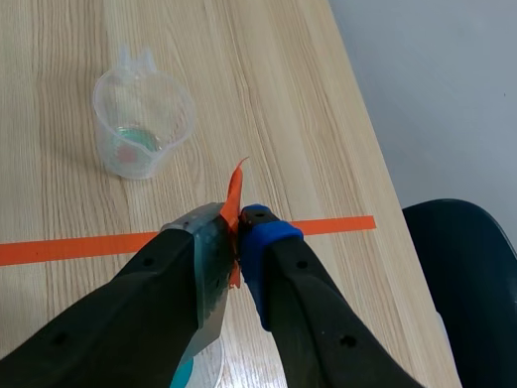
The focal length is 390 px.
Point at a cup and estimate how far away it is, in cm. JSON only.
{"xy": [145, 111], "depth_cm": 45.8}
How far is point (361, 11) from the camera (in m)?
0.884
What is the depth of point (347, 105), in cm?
63.2
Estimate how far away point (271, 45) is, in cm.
60.0
